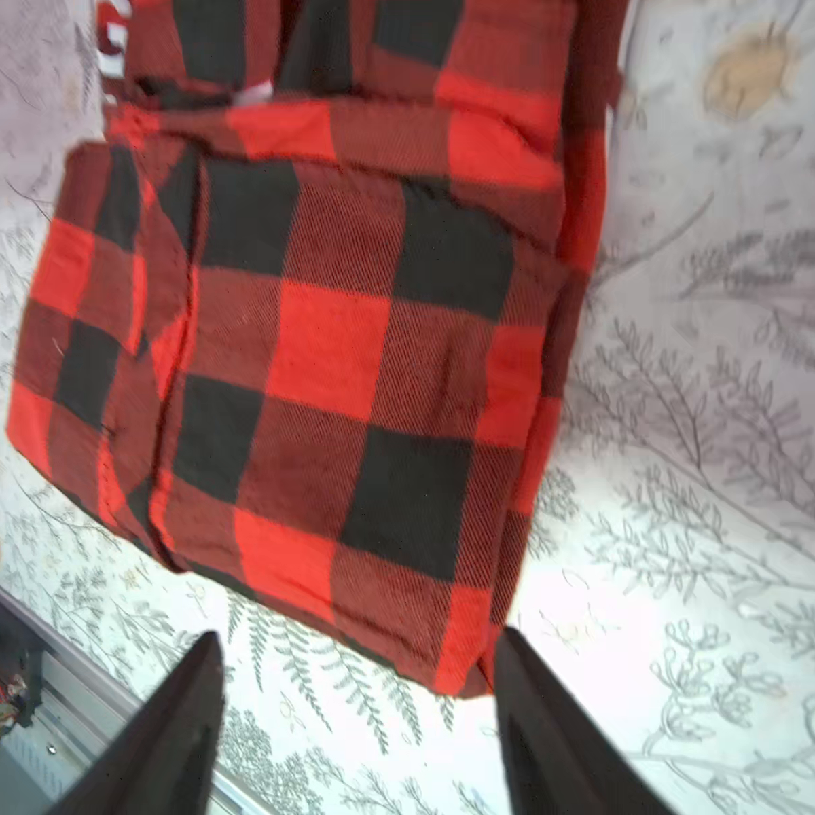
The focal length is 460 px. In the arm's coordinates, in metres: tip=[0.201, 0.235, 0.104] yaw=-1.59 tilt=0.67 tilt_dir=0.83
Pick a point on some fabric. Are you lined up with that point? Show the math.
Fabric: pixel (301, 320)
Where the gripper would land, going straight down: (443, 569)
Offset right in the image ≈ -0.051 m
Offset up in the image ≈ 0.073 m
Image right, in the arm's axes = (cos(yaw), sin(yaw)) = (cos(-1.59), sin(-1.59)) = (-0.019, -1.000)
Image up, in the arm's axes = (-sin(yaw), cos(yaw)) = (1.000, -0.019)
Move = offset right * image right + offset up * image up = -0.051 * (-0.019, -1.000) + 0.073 * (1.000, -0.019) = (0.074, 0.050) m
Goal = tip + move = (0.201, 0.235) + (0.074, 0.050) = (0.275, 0.285) m
Length of the move = sqrt(0.074^2 + 0.050^2) = 0.089 m
Lined up (within 0.02 m)? 0.089 >= 0.02, so no
